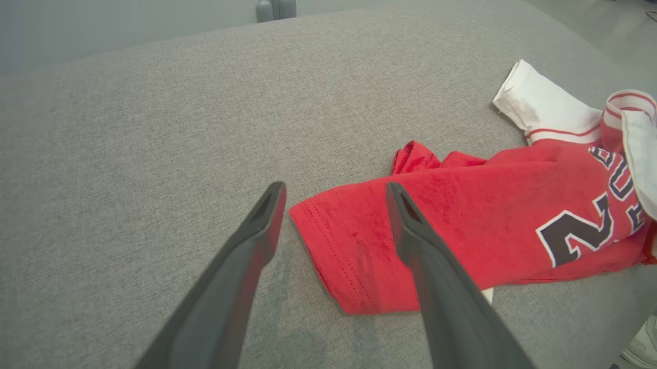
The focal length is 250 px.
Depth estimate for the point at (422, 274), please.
7.2 centimeters

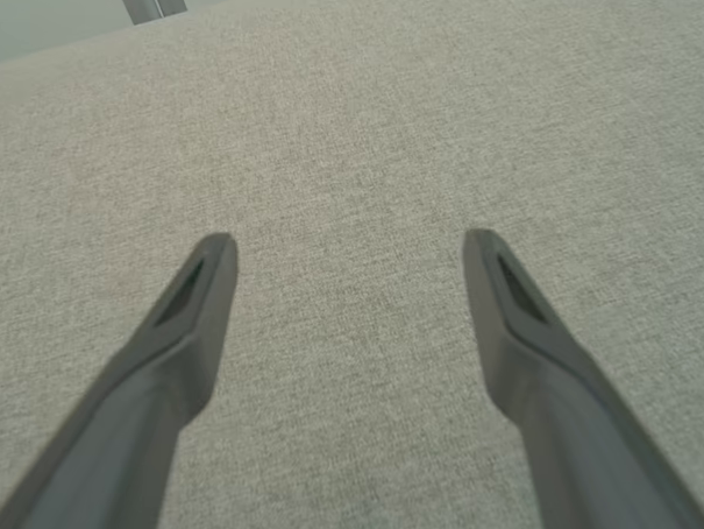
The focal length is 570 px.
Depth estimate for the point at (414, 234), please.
21.0 centimeters

